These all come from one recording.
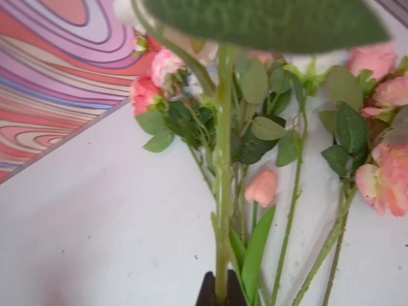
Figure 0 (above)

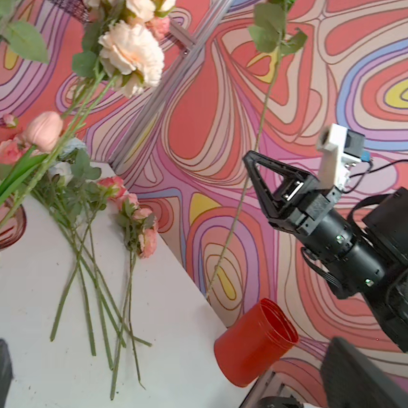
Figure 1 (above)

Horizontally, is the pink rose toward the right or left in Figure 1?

left

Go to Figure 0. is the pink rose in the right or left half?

right

